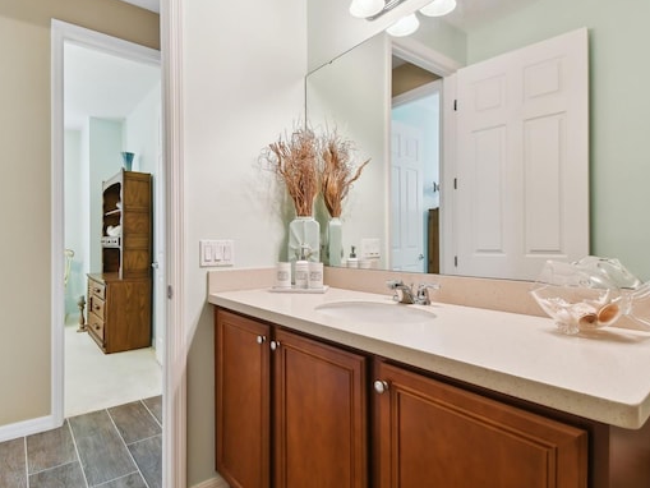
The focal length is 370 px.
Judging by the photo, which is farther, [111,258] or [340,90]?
[111,258]

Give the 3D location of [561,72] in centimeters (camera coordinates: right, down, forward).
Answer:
(69, -51, 112)

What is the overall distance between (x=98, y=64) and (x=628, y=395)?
13.4 ft

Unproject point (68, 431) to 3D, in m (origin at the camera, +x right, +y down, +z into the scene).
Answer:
(-1.50, 1.09, 2.06)

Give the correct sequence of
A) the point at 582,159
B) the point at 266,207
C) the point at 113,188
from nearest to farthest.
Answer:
the point at 582,159
the point at 266,207
the point at 113,188

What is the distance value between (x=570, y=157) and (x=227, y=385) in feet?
4.64

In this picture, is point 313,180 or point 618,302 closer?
point 618,302

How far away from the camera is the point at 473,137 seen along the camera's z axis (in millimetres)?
1331

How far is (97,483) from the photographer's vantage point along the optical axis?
5.28ft

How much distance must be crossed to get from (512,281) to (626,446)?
1.89ft

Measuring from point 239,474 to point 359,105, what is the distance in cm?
166

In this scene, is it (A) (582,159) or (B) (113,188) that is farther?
(B) (113,188)

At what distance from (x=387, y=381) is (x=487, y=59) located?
1.12 metres

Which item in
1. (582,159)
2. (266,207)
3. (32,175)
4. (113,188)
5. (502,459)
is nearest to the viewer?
(502,459)

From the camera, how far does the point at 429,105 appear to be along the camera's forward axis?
146cm

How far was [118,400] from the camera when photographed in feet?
8.04

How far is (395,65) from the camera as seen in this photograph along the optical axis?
5.18 ft

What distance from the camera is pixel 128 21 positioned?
96.2 inches

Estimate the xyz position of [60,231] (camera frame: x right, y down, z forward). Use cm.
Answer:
(-162, -7, 214)

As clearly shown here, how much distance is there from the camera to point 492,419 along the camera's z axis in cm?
69

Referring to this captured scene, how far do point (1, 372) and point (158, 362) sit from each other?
131 cm

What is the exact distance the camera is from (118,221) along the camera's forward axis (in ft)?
13.7

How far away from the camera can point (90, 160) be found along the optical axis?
15.2 ft
